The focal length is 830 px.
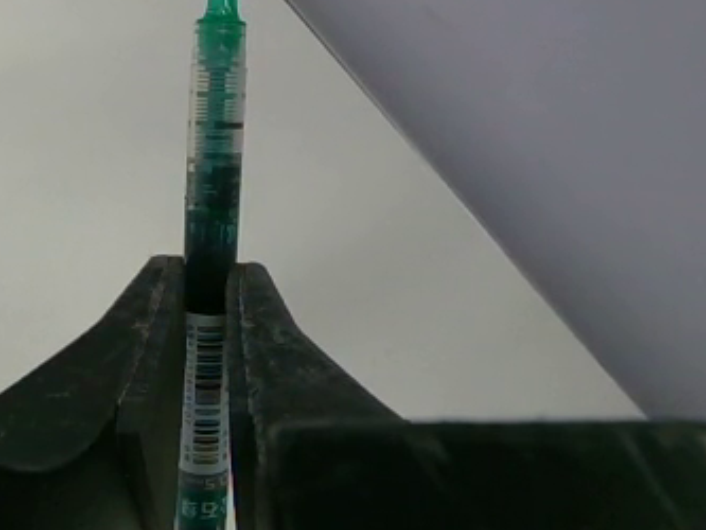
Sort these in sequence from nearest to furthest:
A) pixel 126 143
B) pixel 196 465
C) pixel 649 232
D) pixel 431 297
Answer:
pixel 196 465 < pixel 126 143 < pixel 431 297 < pixel 649 232

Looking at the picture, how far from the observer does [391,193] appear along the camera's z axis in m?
0.699

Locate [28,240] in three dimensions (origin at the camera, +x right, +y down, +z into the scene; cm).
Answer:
(-19.0, -1.4, 46.7)

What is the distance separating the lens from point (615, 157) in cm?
71.8

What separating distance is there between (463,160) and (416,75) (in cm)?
9.2

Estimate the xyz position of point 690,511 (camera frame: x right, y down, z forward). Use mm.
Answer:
(13, 10, 35)

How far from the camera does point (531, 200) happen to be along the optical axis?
77.2 cm

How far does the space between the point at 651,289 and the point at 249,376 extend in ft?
2.289

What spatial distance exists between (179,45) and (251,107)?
7.7 cm

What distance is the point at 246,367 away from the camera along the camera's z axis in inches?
3.74

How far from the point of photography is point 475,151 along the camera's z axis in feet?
2.580

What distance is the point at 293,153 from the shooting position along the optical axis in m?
0.652

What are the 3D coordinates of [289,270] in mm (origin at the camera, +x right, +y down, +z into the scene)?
(-45, 3, 581)

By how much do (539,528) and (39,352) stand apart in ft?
1.442

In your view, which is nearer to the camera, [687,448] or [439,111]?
[687,448]

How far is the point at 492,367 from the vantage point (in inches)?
25.68

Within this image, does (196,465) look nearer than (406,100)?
Yes

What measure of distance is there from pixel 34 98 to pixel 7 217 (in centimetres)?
10.3

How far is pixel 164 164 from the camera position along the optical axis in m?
0.564

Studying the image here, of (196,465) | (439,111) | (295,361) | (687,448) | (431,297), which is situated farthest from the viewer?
(439,111)

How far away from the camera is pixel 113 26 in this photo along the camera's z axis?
0.613 metres

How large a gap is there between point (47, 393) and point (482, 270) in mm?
644

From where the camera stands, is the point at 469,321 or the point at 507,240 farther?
the point at 507,240
